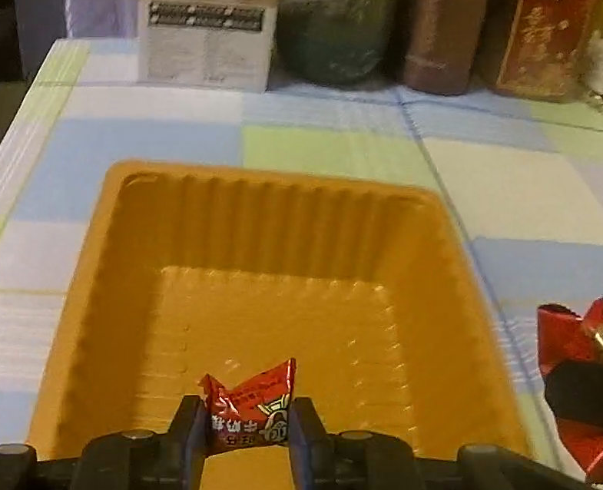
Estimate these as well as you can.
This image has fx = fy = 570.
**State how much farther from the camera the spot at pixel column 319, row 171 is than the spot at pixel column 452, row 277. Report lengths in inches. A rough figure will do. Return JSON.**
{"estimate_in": 7}

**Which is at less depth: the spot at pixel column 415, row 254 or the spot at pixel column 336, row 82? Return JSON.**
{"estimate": "spot at pixel column 415, row 254"}

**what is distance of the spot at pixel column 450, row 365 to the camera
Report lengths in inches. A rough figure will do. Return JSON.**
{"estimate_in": 12}

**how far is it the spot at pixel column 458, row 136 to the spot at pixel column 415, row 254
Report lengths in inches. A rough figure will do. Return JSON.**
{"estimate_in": 10}

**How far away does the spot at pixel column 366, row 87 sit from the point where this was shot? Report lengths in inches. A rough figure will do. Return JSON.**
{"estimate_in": 25}

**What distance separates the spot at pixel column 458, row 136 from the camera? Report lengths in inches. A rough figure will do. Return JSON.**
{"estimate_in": 23}

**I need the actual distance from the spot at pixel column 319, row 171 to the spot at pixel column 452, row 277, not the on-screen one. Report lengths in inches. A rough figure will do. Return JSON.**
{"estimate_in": 8}

